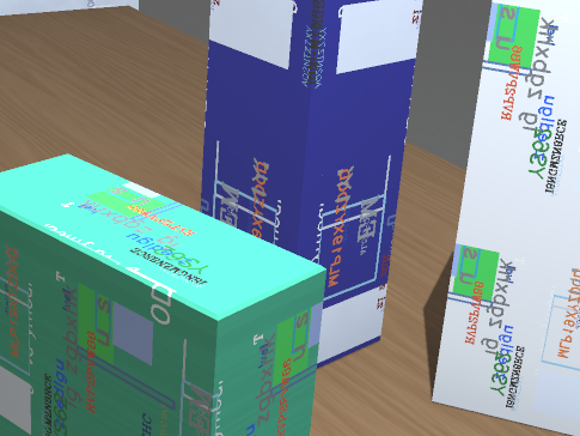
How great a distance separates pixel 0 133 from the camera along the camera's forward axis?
80.9cm

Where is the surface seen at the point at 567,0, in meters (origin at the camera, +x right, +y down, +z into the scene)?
(0.110, -0.086, 0.444)

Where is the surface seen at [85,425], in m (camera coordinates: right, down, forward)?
(-0.049, 0.050, 0.274)

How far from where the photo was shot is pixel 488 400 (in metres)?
0.521

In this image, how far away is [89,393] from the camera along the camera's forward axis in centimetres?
26.9

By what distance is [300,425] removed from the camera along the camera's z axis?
271mm

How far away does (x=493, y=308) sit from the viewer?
19.81 inches

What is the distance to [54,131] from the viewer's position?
2.695 feet

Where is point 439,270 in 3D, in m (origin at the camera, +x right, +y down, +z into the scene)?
(0.088, 0.031, 0.662)

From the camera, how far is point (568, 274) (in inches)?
19.12

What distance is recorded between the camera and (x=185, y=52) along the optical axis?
40.73 inches

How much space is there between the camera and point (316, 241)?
51.6 centimetres
